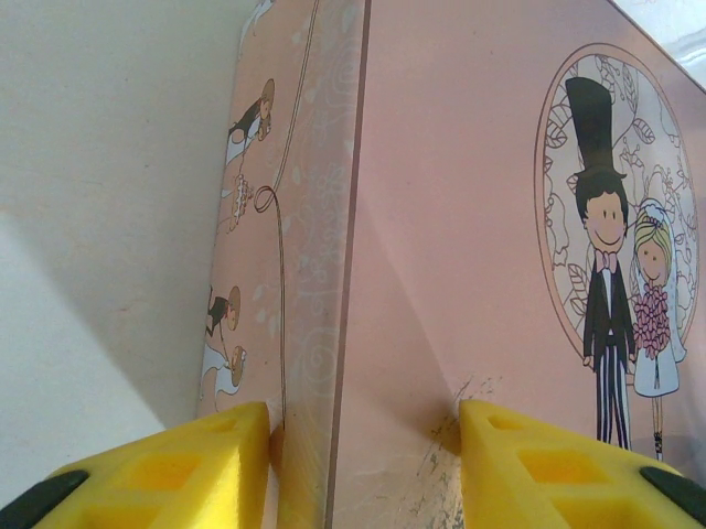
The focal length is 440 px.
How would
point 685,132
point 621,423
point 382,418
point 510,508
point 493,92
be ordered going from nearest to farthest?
point 510,508 → point 382,418 → point 493,92 → point 621,423 → point 685,132

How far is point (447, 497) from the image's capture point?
0.304 feet

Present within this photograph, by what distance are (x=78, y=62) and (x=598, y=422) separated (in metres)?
0.189

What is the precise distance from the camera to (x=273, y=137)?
0.377 ft

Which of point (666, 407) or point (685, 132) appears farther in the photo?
point (685, 132)

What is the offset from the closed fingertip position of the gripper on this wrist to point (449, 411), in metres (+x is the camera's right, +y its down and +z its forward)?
(0.019, -0.003, 0.001)

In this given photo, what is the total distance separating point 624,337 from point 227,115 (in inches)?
6.09

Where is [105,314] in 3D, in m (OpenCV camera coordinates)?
(-0.074, 0.015, 0.129)

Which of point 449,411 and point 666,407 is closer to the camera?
point 449,411

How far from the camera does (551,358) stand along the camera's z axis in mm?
116

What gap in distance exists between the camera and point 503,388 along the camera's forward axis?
105mm

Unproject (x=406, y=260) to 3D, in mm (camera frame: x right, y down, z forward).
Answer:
(11, -1, 92)

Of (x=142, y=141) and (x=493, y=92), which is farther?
(x=142, y=141)

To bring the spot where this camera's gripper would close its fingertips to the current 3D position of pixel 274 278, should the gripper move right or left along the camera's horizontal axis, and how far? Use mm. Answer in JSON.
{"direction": "left", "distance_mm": 20}

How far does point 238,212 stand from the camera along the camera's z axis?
0.429 ft

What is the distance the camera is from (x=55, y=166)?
12.5cm

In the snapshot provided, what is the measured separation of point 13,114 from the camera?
4.72 inches

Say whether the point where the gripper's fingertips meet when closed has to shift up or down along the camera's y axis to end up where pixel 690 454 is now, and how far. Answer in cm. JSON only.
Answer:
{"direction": "down", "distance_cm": 3.6}

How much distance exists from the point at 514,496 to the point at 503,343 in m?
0.051

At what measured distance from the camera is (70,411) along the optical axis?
123 millimetres

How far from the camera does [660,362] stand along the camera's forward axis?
0.152m

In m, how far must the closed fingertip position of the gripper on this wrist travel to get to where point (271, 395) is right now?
0.020

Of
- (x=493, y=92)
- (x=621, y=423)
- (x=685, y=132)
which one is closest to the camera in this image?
(x=493, y=92)

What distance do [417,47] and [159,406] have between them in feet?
0.415

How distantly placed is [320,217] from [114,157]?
85 mm

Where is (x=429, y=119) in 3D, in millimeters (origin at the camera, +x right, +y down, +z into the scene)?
(17, -33, 99)

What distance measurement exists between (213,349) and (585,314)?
0.368 feet
